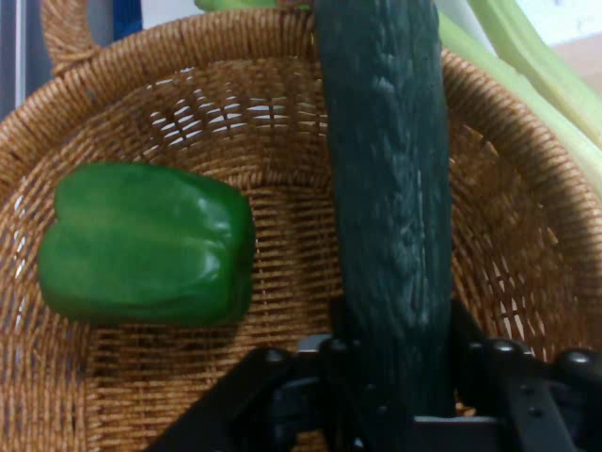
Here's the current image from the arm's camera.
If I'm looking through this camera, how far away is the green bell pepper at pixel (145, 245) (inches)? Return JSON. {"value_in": 8.5}
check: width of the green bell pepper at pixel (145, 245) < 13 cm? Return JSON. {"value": true}
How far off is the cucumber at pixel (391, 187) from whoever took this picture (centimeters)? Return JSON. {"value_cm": 14.6}
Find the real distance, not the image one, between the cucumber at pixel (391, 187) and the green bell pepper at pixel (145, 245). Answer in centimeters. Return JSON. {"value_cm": 11.0}
